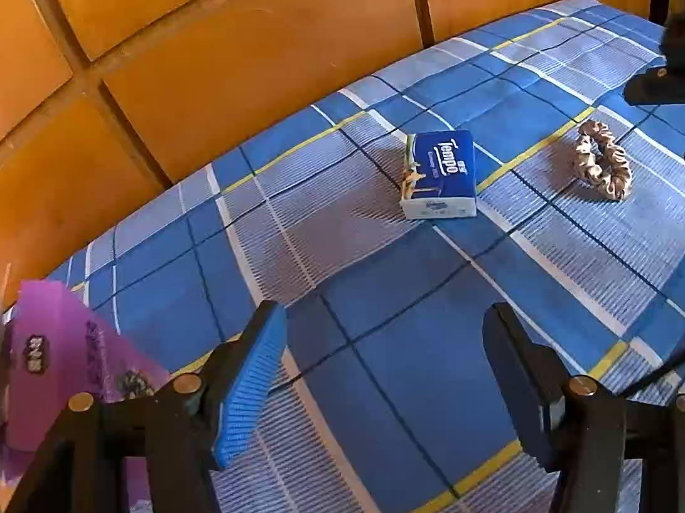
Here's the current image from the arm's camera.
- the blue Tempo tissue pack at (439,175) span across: 5.2 cm
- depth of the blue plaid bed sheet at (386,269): 26.0 cm
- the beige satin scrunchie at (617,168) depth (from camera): 26.2 cm
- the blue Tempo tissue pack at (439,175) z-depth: 27.5 cm
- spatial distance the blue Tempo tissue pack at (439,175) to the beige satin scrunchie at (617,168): 14.5 cm
